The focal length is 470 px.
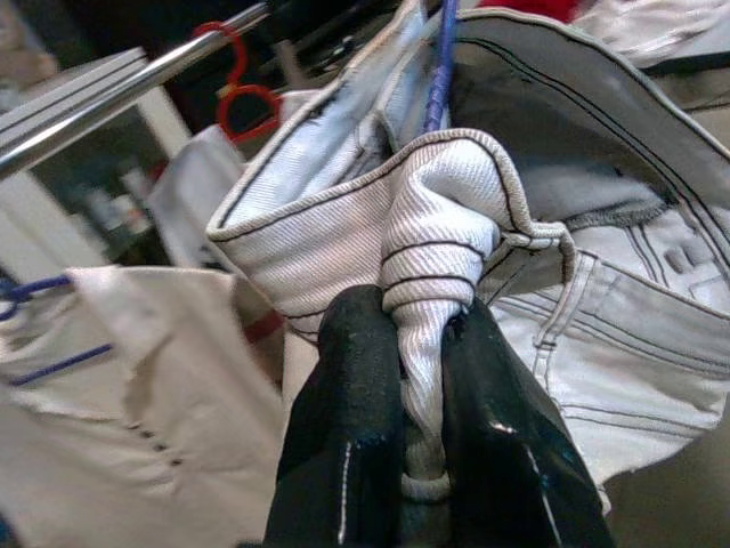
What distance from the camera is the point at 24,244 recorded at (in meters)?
0.756

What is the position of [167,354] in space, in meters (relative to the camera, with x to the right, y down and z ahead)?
(-0.191, 0.070, 0.439)

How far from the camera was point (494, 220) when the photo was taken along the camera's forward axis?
3.39 inches

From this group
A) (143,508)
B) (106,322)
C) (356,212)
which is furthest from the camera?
(143,508)

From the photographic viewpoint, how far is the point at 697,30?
59.3 cm

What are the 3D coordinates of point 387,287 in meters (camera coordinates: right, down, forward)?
(0.003, 0.001, 0.078)

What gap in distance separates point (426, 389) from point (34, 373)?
0.455 metres

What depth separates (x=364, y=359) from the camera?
0.065m

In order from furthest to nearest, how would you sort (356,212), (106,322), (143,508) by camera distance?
(143,508)
(106,322)
(356,212)

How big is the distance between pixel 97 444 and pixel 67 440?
2.7cm

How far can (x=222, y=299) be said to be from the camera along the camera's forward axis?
426 mm

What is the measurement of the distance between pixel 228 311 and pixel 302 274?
1.162ft

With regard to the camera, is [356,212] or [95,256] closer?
[356,212]

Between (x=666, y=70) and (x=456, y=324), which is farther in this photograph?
(x=666, y=70)

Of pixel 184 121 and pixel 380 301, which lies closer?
pixel 380 301

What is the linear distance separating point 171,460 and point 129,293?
0.235 meters

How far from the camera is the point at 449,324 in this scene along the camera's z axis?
0.073m

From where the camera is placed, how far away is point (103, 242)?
34.92 inches

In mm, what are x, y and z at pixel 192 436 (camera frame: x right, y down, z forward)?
(-195, 173, 513)

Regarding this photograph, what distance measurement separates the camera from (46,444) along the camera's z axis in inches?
17.16

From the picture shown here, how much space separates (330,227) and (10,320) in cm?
40.6

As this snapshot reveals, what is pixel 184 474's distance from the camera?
0.538 m

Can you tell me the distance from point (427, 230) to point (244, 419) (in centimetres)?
50.5
